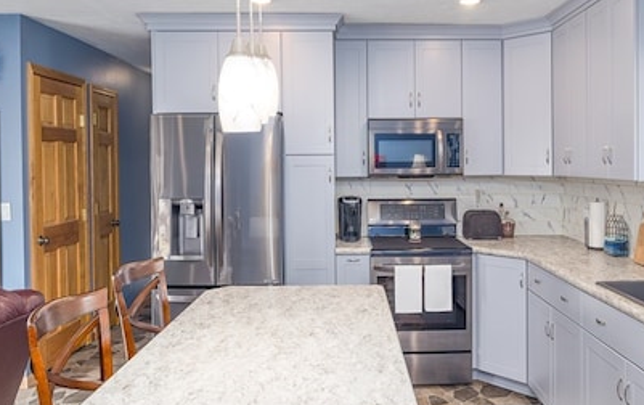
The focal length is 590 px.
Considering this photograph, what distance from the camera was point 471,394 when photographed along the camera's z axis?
12.2 ft

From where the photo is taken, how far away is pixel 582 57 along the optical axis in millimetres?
3440

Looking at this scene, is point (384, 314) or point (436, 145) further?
point (436, 145)

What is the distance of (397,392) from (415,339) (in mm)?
2558

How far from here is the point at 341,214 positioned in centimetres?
433

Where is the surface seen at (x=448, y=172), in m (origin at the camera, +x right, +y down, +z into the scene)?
(0.91, -0.21, 4.13)

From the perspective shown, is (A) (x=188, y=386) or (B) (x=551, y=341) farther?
(B) (x=551, y=341)

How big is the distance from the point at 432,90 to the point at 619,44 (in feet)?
4.69

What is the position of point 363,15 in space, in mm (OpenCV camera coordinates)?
(280, -1234, 3866)

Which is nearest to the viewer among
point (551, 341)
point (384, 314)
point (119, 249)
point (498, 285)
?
point (384, 314)

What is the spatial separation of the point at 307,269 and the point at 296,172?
25.3 inches

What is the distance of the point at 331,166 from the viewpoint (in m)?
3.91

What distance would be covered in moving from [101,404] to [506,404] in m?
2.86

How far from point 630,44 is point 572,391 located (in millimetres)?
1749

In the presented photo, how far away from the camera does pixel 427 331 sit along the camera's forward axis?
384cm

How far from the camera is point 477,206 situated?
447 cm

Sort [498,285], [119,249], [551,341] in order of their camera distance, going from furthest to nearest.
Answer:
[119,249] → [498,285] → [551,341]

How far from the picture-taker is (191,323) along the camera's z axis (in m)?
2.06

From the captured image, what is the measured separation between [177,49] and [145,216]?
318 cm

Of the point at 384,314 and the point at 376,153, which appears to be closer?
the point at 384,314

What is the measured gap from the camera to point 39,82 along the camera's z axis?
417 centimetres

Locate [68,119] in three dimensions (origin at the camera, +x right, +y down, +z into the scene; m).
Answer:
(-1.95, -0.64, 4.64)

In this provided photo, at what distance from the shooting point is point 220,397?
4.47 ft
